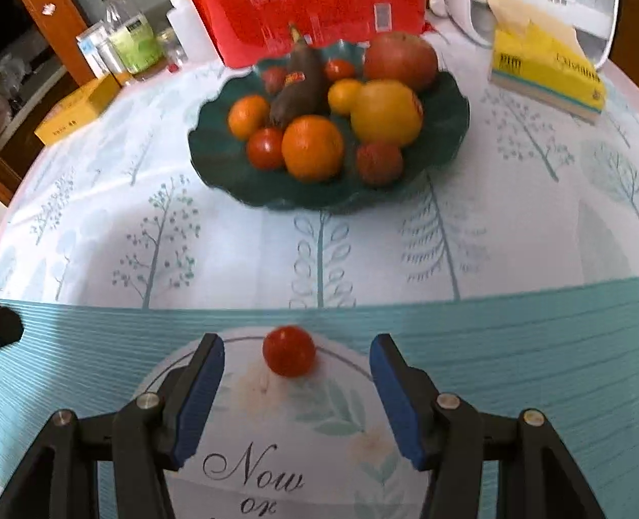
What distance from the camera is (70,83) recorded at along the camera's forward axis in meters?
1.035

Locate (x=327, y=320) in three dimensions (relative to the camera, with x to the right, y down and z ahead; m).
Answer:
(0.005, 0.035, 0.174)

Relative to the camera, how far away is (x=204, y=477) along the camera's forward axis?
138mm

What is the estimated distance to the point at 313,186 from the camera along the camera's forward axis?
211mm

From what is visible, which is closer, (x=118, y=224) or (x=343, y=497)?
(x=343, y=497)

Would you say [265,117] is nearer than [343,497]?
No

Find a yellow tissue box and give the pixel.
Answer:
(550, 66)

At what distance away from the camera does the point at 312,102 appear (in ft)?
0.731

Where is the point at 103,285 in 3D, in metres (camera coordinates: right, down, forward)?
(-0.181, 0.022, 0.215)

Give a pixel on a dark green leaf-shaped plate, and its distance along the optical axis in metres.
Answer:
(453,112), 0.216 metres

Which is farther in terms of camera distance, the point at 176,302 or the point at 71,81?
the point at 71,81

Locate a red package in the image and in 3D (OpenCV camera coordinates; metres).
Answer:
(321, 5), at (0.009, -0.296, 0.273)

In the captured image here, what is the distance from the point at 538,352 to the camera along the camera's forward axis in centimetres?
14.2

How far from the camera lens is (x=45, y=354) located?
19.1 cm

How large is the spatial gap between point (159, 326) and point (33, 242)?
0.277 metres

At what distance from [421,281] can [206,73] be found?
16.04 inches

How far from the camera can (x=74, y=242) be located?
0.250 meters

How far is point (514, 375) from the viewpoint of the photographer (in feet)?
0.458

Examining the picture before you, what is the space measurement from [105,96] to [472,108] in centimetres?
56.9

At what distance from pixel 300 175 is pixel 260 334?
104 mm

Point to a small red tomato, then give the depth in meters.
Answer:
[289,350], 0.147 meters
